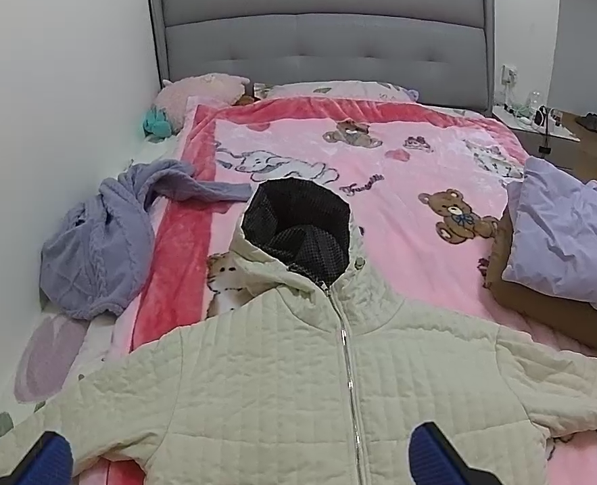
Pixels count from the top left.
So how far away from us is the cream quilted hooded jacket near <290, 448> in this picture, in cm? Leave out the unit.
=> 47.6
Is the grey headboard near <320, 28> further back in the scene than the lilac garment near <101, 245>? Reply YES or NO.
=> YES.
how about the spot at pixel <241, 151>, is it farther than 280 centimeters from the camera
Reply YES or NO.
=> NO.
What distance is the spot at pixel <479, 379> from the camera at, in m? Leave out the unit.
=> 0.556
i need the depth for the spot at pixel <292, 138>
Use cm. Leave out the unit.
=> 135.0
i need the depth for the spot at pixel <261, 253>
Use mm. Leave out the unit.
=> 713
